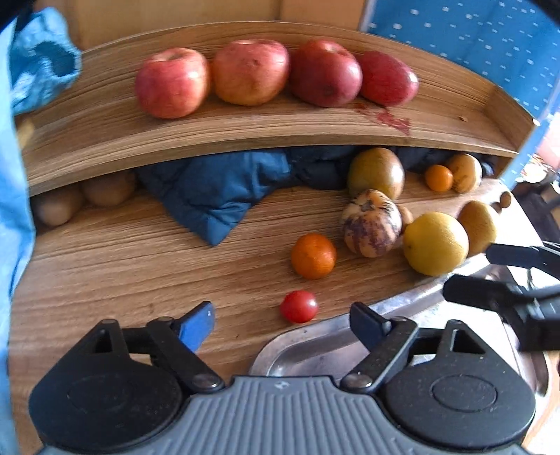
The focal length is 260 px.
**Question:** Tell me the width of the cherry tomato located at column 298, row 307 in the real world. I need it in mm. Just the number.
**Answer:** 24

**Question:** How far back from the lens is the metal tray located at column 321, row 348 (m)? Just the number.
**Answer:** 0.160

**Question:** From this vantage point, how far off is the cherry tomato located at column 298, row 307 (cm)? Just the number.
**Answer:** 16.4

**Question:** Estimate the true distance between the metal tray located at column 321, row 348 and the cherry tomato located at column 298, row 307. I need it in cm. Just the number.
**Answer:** 3.3

